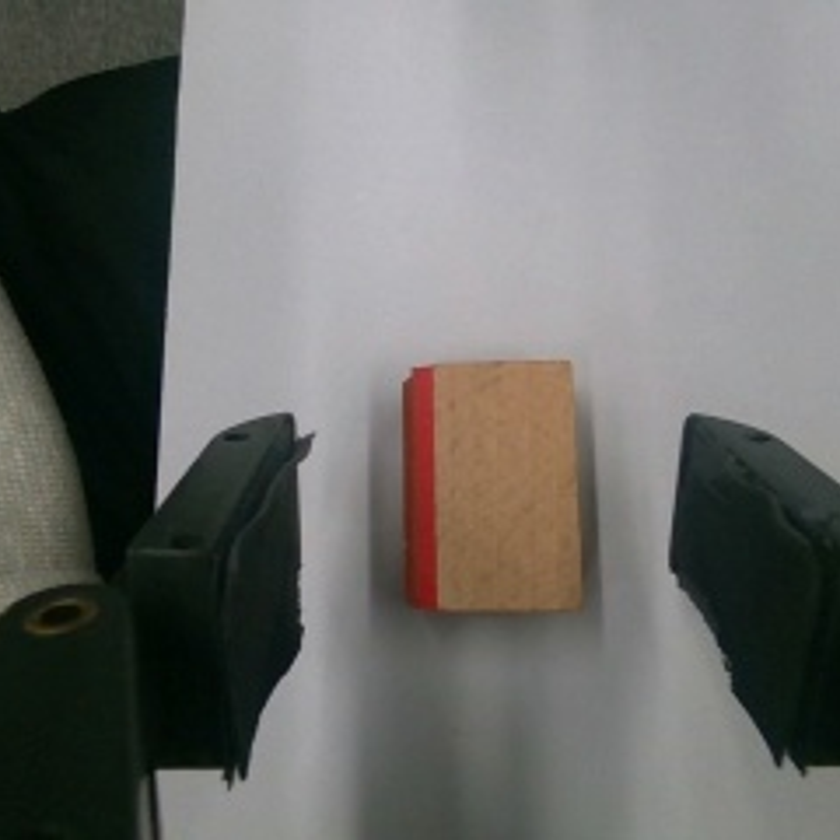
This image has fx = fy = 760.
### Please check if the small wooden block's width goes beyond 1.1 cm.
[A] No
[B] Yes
[B]

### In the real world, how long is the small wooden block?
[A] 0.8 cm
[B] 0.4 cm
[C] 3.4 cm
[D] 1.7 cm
[C]

